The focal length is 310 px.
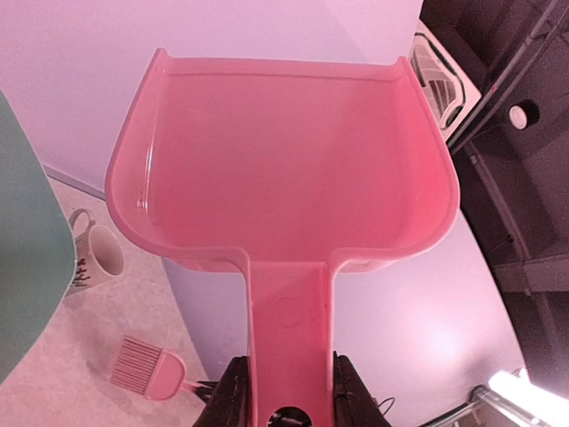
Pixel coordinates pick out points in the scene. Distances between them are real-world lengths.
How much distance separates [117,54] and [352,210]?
482 millimetres

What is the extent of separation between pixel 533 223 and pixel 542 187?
0.367 metres

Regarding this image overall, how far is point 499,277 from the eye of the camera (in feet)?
9.391

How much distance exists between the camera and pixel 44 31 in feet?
0.982

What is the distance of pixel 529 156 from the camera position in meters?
2.322

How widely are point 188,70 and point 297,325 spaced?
14.6 cm

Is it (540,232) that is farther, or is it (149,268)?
(540,232)

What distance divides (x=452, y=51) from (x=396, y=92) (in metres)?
2.938

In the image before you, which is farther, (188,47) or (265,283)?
(188,47)

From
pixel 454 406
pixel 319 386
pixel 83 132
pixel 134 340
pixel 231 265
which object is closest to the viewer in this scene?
pixel 319 386

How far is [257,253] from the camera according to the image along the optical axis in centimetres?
13.6

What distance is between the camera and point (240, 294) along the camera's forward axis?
0.940 meters

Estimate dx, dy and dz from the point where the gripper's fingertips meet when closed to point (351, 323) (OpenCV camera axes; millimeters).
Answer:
(187, 260, 752)

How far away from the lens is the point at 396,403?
0.790 meters

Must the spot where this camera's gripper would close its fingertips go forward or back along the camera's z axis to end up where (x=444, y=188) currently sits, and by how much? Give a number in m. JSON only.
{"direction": "forward", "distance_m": 0.019}

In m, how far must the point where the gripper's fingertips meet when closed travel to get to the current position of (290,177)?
0.086

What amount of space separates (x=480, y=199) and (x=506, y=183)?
335 millimetres

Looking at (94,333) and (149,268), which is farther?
(149,268)

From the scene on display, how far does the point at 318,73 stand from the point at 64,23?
0.410 metres

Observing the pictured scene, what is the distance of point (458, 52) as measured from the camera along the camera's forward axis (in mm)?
2289

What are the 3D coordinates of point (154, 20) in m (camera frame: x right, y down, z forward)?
(-0.202, -0.299, 0.392)

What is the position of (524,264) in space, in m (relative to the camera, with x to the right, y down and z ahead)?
(2.392, 0.504, 2.476)

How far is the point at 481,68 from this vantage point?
88.47 inches

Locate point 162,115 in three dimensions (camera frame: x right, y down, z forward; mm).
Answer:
(-64, -52, 150)

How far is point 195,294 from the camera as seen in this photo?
3.149 feet

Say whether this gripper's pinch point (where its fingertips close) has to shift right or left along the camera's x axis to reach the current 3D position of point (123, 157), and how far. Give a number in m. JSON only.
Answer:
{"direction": "left", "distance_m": 0.066}

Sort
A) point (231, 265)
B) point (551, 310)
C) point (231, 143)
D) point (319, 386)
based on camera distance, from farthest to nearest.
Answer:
point (551, 310), point (231, 143), point (231, 265), point (319, 386)
